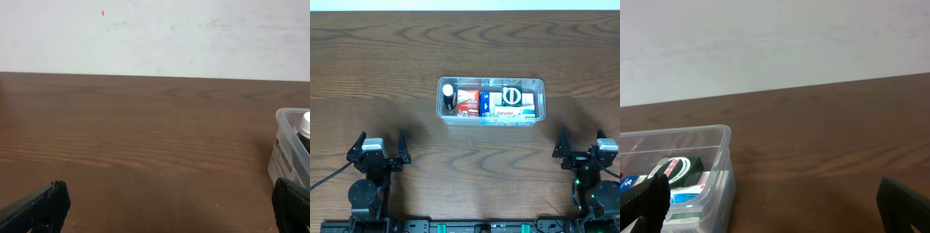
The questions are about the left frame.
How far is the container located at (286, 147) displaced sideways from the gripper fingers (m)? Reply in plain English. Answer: The lateral offset of the container located at (286, 147) from the gripper fingertips is 0.146 meters right.
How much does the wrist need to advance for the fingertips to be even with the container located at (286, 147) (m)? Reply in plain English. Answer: The gripper's remaining advance to be level with the container located at (286, 147) is 0.143 meters.
